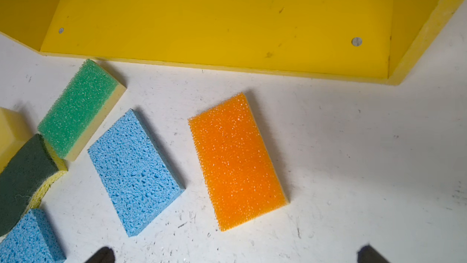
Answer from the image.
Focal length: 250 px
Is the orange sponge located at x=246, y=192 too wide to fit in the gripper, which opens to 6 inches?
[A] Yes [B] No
B
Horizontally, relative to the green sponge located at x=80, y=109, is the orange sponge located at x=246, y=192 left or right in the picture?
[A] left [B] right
B
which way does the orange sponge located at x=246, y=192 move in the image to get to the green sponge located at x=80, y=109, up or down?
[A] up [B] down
A
